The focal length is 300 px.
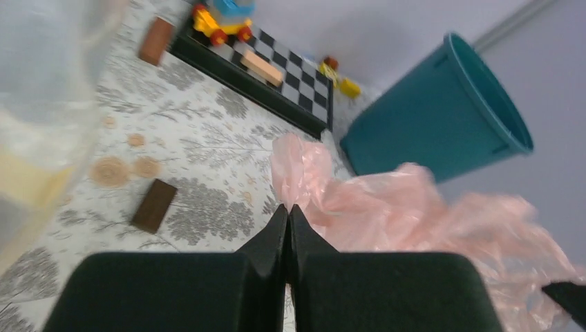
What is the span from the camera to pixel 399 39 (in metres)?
0.727

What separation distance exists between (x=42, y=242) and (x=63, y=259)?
0.97 inches

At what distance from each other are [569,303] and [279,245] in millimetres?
312

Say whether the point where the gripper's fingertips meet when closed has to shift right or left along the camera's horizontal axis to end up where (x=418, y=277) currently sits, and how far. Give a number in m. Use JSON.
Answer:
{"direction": "right", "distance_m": 0.016}

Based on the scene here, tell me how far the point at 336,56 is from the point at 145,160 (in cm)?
54.8

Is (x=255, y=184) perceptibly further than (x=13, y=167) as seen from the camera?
Yes

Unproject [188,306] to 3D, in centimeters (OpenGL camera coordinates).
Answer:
(-1.1, -1.5, -3.2)

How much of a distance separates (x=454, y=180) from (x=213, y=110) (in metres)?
0.656

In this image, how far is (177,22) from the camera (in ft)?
1.655

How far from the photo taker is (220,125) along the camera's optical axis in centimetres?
46.8

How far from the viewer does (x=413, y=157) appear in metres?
0.515

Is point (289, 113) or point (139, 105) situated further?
point (289, 113)

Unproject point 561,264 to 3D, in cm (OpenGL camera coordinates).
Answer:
(24.0, -8.6, -26.5)

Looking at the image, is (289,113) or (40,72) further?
(289,113)

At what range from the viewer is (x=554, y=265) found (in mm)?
266

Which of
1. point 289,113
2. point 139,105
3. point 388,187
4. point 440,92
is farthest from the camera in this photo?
point 289,113

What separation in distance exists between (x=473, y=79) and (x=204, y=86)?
20.41 inches

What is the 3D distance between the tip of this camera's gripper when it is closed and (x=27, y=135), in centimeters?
15.4

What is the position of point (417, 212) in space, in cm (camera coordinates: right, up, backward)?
(10.0, -3.5, -24.1)

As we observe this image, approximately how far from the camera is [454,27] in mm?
724

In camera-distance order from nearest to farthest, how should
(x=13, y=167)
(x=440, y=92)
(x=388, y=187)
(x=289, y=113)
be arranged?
(x=13, y=167), (x=388, y=187), (x=440, y=92), (x=289, y=113)

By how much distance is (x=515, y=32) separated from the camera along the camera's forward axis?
724mm

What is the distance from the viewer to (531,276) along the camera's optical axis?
0.270 metres

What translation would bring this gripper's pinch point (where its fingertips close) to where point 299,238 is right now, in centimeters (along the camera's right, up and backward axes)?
(0.4, -0.4, 5.0)

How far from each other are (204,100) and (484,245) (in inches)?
16.31

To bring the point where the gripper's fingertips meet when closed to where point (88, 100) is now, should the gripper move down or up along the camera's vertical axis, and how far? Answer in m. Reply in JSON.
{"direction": "up", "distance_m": 0.063}

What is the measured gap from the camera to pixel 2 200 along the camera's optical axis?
0.490ft
